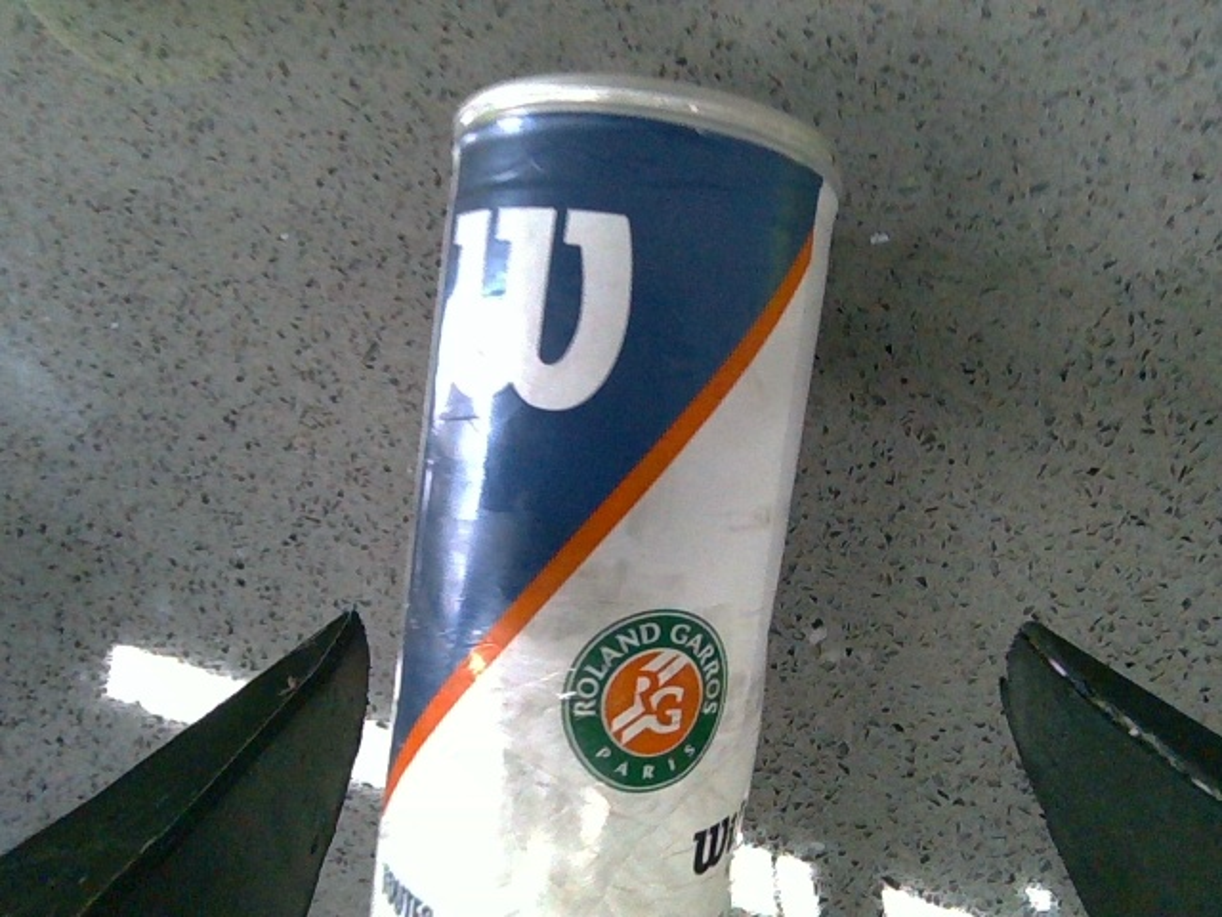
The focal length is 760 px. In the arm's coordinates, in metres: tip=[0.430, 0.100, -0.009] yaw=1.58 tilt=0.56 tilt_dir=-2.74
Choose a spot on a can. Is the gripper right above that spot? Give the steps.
Can: at (611, 537)
Where the gripper would land: (688, 614)
Gap right in the image ≈ -0.011 m
Gap up in the image ≈ 0.012 m
Image right, in the arm's axes = (cos(yaw), sin(yaw)) = (cos(1.58), sin(1.58)) = (-0.009, 1.000)
Image up, in the arm's axes = (-sin(yaw), cos(yaw)) = (-1.000, -0.009)
Move = gap right × image right + gap up × image up = -0.011 × (-0.009, 1.000) + 0.012 × (-1.000, -0.009) = (-0.012, -0.011) m
Target = tip + move = (0.430, 0.100) + (-0.012, -0.011) = (0.418, 0.089) m
Distance to move = √((-0.012)² + (-0.011)²) = 0.016 m
Lined up (within 0.02 m)? 0.016 < 0.02, so yes
